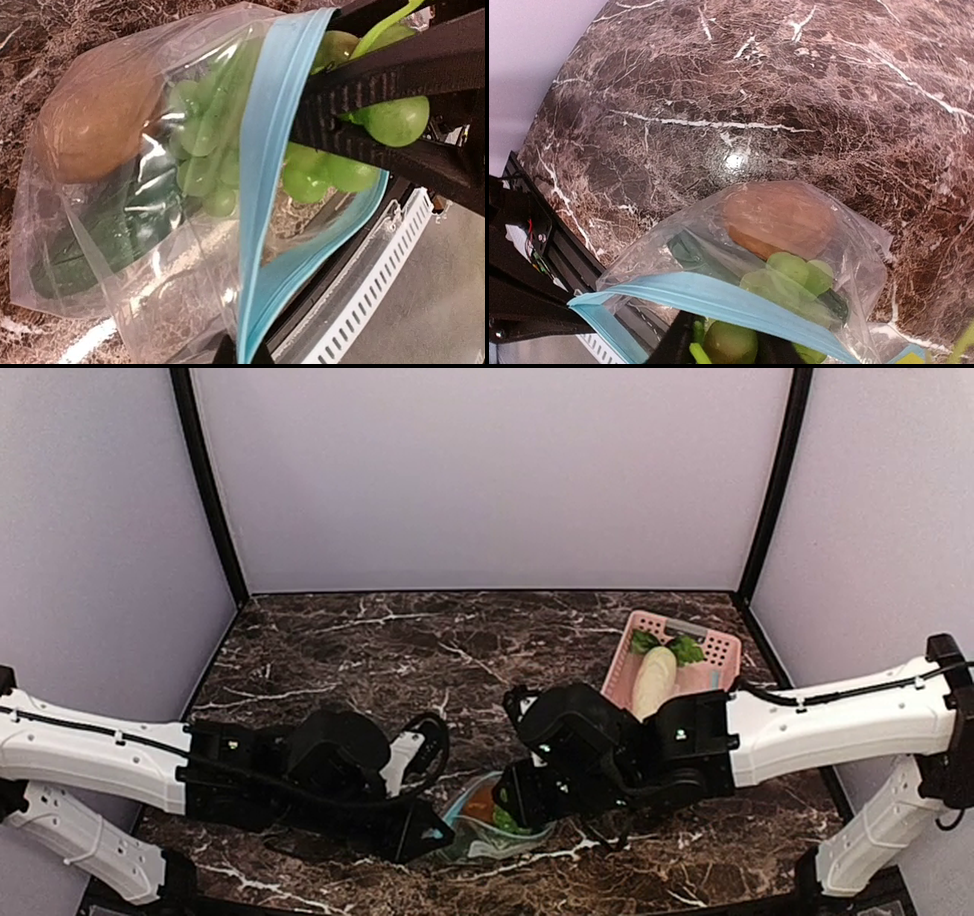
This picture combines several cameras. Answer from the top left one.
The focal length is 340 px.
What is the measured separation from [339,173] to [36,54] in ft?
0.651

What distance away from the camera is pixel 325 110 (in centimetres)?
8.8

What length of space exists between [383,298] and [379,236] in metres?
0.067

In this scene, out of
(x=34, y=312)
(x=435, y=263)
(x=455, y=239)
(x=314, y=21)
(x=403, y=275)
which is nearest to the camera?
(x=314, y=21)

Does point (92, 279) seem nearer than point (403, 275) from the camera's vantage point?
Yes

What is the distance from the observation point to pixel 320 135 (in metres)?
0.095

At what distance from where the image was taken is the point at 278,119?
3.24 inches

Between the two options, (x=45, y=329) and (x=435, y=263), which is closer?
(x=45, y=329)

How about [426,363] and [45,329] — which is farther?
[426,363]

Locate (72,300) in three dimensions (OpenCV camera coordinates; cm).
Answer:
(-10.2, 7.2, 18.2)

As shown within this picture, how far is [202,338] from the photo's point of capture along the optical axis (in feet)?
0.717

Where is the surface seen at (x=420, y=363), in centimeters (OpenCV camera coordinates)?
(22.3, 23.0, 35.3)

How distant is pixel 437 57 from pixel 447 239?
0.435 m

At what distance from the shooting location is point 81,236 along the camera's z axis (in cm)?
18.4

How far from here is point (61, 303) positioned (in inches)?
7.02

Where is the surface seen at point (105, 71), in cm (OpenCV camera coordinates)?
(-8.4, -6.7, 19.0)

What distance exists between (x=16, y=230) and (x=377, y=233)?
1.019 ft

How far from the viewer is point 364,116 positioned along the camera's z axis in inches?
3.51

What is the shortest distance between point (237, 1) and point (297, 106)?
0.238 metres

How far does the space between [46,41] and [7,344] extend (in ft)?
0.636

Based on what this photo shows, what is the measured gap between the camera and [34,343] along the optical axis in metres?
0.165

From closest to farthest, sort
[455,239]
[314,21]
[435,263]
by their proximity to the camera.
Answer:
[314,21] < [435,263] < [455,239]

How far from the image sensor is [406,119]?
0.083 m
